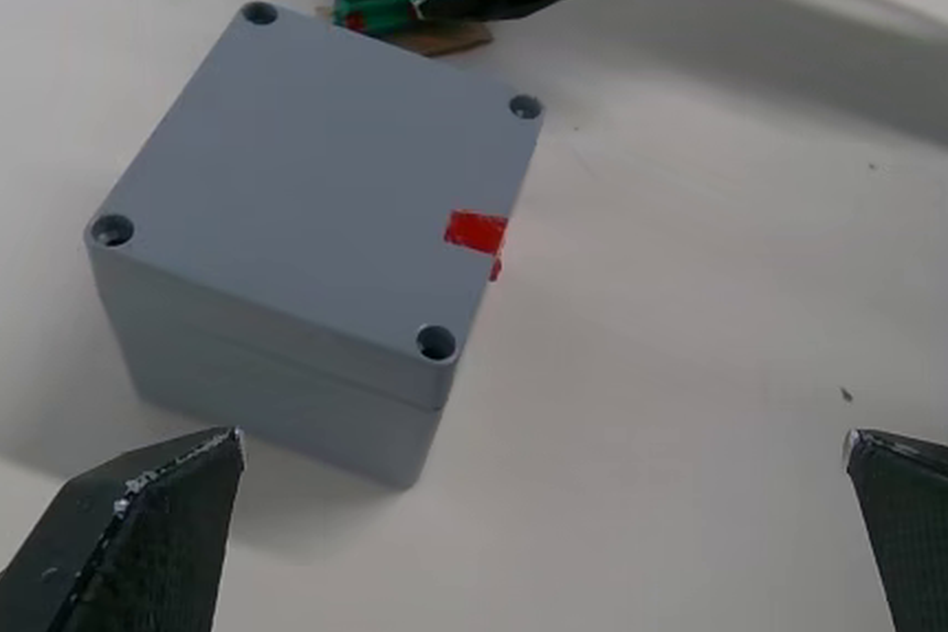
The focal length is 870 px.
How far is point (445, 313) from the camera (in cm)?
16.0
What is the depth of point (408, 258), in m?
0.164
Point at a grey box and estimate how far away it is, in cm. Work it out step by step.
Location: (291, 296)
Endpoints: (125, 171), (481, 295)
Size in the image = sqrt((481 - 125)^2 + (295 - 171)^2) = 377 px
True size ≈ 7.1 cm
Distance from the camera = focal length * true size / size in the image = 870 * 7.1 / 377 = 16.4 cm
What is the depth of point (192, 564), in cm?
8.3
